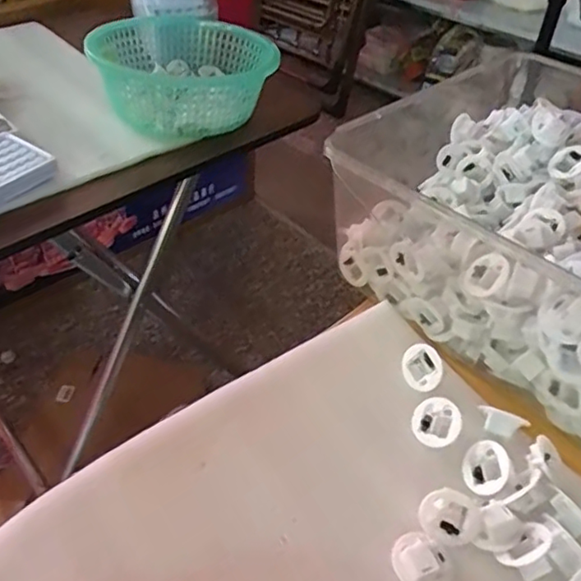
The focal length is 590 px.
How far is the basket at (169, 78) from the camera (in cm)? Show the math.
Endpoints: (84, 52), (280, 52)
True size ≈ 25.9 cm
Apparent size = 280 − 84 = 196 px
Distance from the camera = focal length × true size / apparent size = 590 × 25.9 / 196 = 78.0 cm
